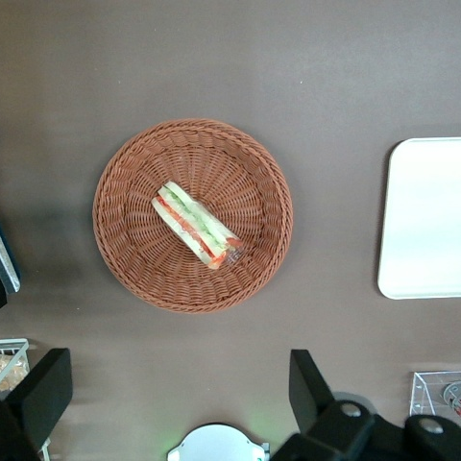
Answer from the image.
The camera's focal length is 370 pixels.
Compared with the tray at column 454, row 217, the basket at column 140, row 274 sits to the left in the photo.
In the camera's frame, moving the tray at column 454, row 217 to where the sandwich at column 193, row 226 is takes 16.5 inches left, 0.6 inches down and 3.5 inches back.
